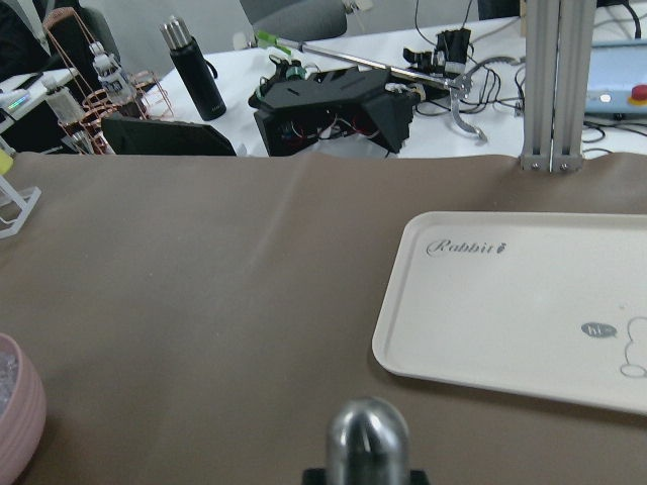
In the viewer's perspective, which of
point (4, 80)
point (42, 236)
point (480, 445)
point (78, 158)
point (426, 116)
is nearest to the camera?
point (480, 445)

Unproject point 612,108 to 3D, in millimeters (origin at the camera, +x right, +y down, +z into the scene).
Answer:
(474, -219, 768)

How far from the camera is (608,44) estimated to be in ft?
2.95

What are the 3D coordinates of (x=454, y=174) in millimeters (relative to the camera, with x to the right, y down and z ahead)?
(177, -91, 637)

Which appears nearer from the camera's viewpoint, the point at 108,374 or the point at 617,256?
the point at 617,256

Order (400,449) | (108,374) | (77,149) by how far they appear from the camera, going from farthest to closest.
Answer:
(77,149)
(108,374)
(400,449)

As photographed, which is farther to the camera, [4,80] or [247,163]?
[4,80]

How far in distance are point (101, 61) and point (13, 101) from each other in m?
0.90

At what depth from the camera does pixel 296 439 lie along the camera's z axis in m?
0.43

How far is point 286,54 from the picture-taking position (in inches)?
49.83

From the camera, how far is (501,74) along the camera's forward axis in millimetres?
989

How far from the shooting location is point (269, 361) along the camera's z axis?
1.655ft

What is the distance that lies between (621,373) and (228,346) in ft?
1.27

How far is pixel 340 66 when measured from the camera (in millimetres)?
1125

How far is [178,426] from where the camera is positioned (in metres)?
0.48

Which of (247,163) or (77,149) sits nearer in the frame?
(247,163)

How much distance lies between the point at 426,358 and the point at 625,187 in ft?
1.03

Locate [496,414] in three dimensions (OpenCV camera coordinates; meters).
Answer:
(0.148, 0.149, 0.401)

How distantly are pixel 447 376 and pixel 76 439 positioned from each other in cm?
39.5

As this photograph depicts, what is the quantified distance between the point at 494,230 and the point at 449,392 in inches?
8.23

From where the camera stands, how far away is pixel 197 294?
609 mm

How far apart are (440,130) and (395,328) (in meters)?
0.54

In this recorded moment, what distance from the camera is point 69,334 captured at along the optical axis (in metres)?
0.62
